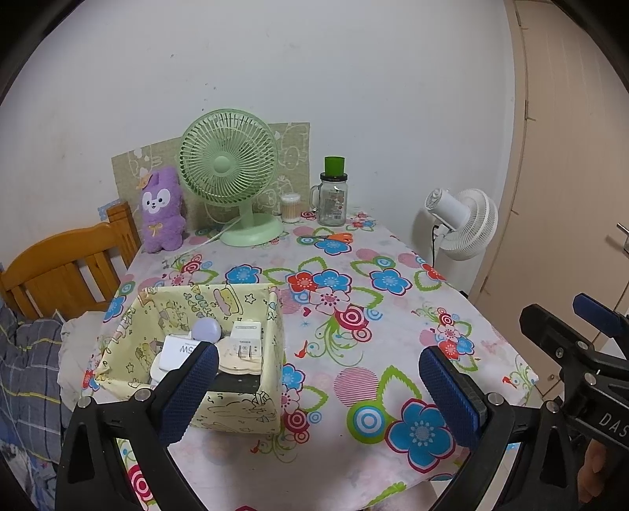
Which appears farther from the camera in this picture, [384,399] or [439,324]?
[439,324]

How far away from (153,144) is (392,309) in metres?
0.715

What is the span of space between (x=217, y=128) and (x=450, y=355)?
560mm

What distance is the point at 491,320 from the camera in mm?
1185

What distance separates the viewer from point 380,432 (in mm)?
223

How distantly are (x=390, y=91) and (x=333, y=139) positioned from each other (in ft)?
0.889

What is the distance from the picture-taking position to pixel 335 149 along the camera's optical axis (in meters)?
0.667

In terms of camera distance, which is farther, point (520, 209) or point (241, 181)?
point (520, 209)

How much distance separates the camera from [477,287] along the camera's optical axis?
4.118ft

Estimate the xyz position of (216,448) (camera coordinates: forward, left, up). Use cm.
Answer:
(20.1, 11.2, -19.3)

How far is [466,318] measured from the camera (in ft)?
1.190

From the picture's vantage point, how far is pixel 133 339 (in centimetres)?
22.9

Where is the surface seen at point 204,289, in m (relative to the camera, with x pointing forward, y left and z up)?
(0.282, 0.142, -0.018)

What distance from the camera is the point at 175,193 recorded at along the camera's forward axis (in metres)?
0.525

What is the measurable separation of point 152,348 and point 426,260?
3.648 feet

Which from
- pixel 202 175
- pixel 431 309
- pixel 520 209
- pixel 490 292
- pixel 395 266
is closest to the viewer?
pixel 431 309

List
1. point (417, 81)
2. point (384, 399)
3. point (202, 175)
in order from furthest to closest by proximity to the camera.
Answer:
point (417, 81), point (202, 175), point (384, 399)

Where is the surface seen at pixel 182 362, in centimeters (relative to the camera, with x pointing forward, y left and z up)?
(23.3, 15.4, -10.0)

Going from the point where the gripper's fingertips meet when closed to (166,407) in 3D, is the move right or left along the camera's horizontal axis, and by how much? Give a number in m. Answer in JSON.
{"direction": "left", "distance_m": 0.050}

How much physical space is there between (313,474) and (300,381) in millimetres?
121

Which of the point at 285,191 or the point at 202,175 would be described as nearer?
the point at 202,175

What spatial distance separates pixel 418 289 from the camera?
0.429 meters

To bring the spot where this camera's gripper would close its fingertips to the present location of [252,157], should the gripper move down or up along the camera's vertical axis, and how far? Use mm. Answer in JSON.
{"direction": "up", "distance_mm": 264}

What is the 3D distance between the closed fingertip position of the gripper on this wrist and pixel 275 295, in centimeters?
15.3

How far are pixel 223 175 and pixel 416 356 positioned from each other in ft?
1.520

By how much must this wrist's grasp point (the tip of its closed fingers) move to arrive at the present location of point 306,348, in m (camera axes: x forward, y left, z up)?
(0.196, 0.015, -0.068)

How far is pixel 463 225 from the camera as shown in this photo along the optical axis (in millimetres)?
731
